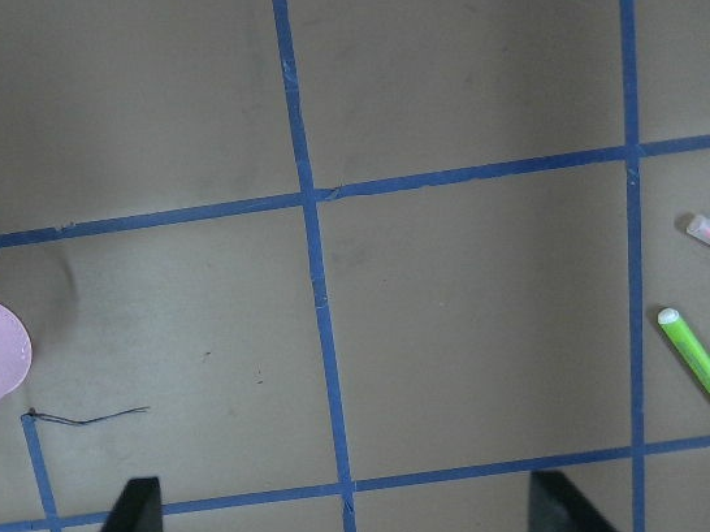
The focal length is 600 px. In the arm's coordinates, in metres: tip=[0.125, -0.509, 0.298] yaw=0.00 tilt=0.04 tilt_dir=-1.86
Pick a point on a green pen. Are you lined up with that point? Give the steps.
Green pen: at (671, 321)
Where the gripper would land: (317, 287)
Offset right in the picture: about 0.265 m
Offset up in the picture: about -0.031 m
Picture right, in the arm's axes = (cos(yaw), sin(yaw)) = (cos(0.00), sin(0.00)) = (1.000, 0.000)
Picture up, in the arm's axes = (-sin(yaw), cos(yaw)) = (0.000, 1.000)
Move = offset right * picture right + offset up * picture up = 0.265 * (1.000, 0.000) + (-0.031) * (0.000, 1.000) = (0.265, -0.031) m
Goal = tip + move = (0.125, -0.509) + (0.265, -0.031) = (0.390, -0.540) m
Distance to move = sqrt(0.265^2 + (-0.031)^2) = 0.267 m
Lined up (within 0.02 m)? 0.267 >= 0.02, so no
